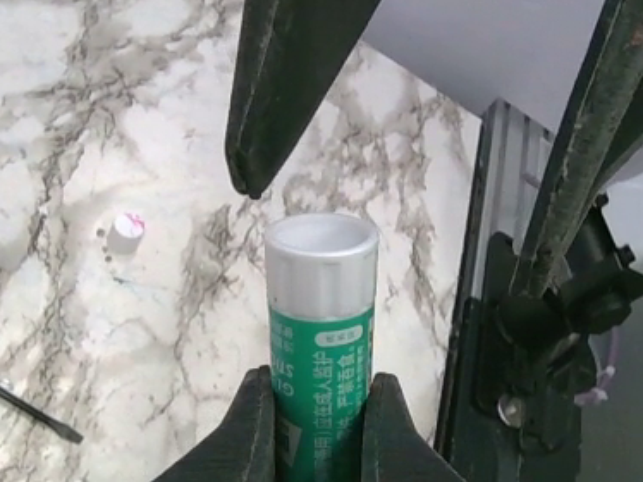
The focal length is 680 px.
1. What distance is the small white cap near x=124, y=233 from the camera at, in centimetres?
43.9 cm
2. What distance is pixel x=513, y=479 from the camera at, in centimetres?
49.7 cm
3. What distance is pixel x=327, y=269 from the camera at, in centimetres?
11.0 cm
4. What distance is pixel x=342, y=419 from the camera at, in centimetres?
12.4 cm
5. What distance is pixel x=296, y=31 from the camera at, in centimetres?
12.2 cm
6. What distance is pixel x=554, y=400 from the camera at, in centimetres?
55.6 cm
